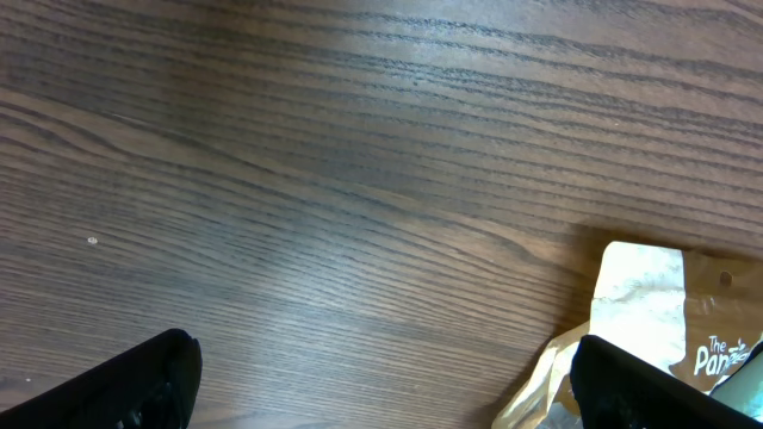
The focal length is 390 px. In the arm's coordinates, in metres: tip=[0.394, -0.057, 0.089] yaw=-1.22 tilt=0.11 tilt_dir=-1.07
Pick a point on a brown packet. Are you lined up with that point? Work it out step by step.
Brown packet: at (676, 304)
Spot straight below the gripper: (359, 200)
Error right in the picture ≈ 0.147 m
Error up in the picture ≈ -0.043 m
Picture right, in the arm's axes = (cos(yaw), sin(yaw)) = (cos(-1.22), sin(-1.22)) = (0.344, -0.939)
Picture up, in the arm's axes = (-sin(yaw), cos(yaw)) = (0.939, 0.344)
Move = error right × picture right + error up × picture up = 0.147 × (0.344, -0.939) + (-0.043) × (0.939, 0.344) = (0.010, -0.153) m
New position = tip + move = (0.394, -0.057) + (0.010, -0.153) = (0.404, -0.210) m
Length of the move = √(0.010² + (-0.153)²) = 0.153 m
Lined up (within 0.02 m)? 0.153 ≥ 0.02, so no
